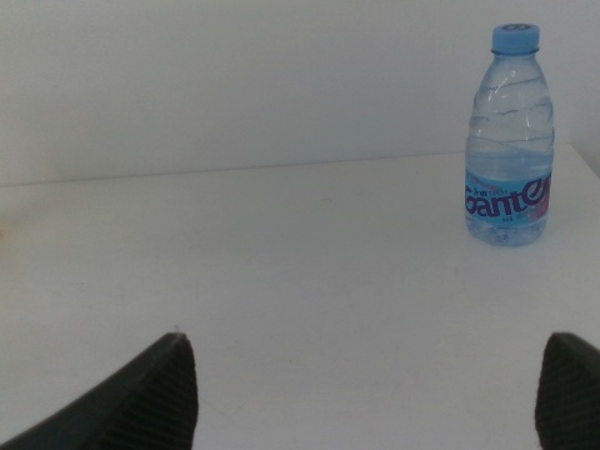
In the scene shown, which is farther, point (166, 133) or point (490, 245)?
point (166, 133)

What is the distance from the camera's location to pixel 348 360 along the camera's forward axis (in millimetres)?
361

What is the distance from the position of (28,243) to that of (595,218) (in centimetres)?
51.4

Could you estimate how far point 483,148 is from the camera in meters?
0.412

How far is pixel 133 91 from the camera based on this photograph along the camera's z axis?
24.44 inches

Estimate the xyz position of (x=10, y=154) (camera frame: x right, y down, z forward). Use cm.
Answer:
(-33.4, -8.2, 68.1)

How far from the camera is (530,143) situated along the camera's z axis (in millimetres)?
398

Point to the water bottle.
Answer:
[511,138]

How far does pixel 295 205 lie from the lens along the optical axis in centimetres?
55.5

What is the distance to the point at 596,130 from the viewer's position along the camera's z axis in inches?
22.94

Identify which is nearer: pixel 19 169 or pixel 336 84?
pixel 336 84

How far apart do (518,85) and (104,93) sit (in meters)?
0.436

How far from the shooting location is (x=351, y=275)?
0.442 m

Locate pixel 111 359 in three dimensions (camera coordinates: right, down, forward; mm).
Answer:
(-126, 90, 391)

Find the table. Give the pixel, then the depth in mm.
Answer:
(311, 275), 449 mm

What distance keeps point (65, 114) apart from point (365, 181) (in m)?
0.340

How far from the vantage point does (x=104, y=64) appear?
608 mm

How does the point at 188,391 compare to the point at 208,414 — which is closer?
the point at 188,391

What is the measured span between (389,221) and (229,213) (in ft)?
0.516
